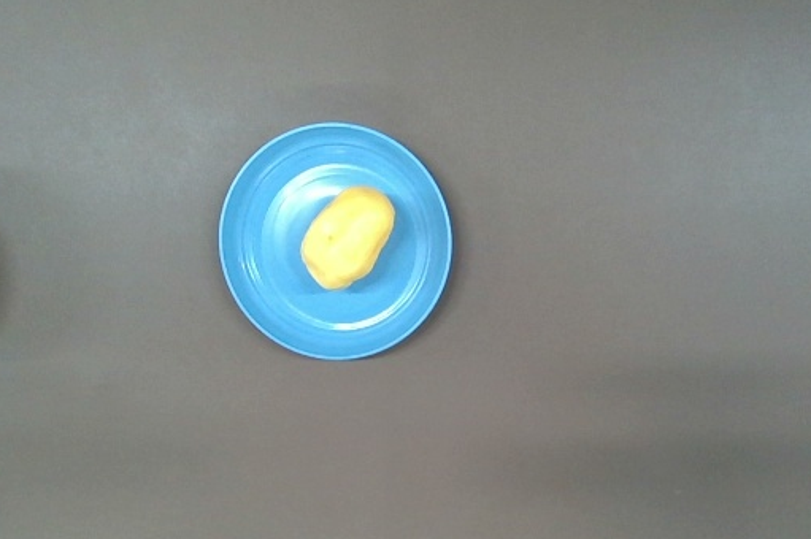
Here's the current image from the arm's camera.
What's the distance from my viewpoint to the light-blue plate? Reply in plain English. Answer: I'd say 52.6 centimeters.
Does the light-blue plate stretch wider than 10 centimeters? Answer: Yes
